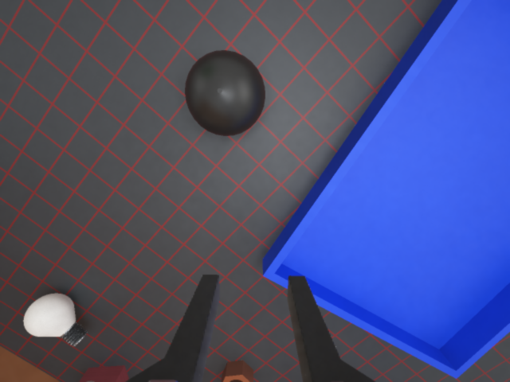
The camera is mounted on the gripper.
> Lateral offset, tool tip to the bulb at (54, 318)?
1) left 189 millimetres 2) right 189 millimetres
1) left 189 millimetres
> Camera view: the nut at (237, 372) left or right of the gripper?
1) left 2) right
1) left
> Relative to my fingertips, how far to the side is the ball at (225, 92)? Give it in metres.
left 0.018 metres
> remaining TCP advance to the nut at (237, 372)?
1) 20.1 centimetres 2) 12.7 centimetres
2) 12.7 centimetres
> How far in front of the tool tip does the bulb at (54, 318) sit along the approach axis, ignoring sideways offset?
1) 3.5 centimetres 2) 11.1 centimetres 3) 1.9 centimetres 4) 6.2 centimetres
2) 11.1 centimetres
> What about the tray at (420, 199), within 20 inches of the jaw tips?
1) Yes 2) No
1) Yes
